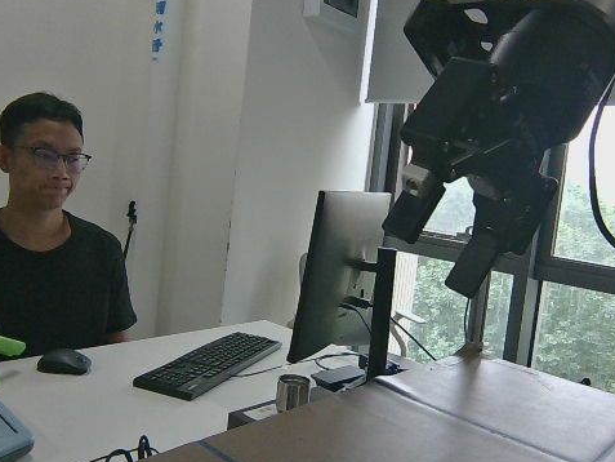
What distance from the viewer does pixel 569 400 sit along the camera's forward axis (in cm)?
114.8

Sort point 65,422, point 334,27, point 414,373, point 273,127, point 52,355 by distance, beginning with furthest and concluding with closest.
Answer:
point 334,27
point 273,127
point 52,355
point 414,373
point 65,422

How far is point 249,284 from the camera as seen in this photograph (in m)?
2.64

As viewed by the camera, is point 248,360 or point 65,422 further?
point 248,360

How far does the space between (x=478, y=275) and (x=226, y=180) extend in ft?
6.95

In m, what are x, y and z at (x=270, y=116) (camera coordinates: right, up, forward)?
(-0.161, 0.494, 2.597)

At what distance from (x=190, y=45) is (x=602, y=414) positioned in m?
2.19

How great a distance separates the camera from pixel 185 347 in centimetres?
154.3

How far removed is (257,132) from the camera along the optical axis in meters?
2.55

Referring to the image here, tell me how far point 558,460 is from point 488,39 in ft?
2.29

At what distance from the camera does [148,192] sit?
8.885 ft

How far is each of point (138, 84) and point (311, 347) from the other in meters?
1.93

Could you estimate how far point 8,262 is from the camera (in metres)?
1.40

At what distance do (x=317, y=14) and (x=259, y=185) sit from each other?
0.80 m

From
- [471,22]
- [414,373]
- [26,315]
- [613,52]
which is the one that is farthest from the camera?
[26,315]

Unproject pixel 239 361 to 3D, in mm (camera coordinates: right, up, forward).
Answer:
(-161, -310, 1432)

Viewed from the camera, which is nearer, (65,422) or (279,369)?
(65,422)

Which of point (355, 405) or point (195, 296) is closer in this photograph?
point (355, 405)

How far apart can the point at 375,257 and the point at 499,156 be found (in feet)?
3.48

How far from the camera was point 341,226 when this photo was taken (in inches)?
46.15

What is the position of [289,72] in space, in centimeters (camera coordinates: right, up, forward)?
(-7.9, 69.9, 264.9)

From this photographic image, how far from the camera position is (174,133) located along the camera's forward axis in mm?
2703

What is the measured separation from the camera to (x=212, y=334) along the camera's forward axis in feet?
5.54
